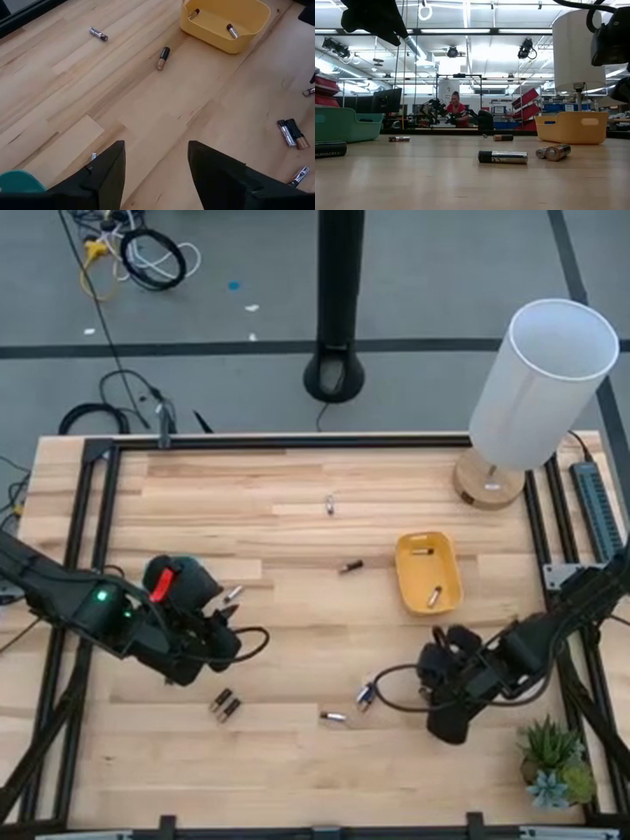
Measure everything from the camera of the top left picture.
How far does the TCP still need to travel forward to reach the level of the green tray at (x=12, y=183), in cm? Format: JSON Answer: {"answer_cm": 9.7}
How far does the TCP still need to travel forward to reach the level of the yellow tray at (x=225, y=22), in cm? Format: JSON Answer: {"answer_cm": 37.3}
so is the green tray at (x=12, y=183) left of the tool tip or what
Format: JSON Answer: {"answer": true}
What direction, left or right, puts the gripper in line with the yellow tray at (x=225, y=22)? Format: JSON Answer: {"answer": "right"}
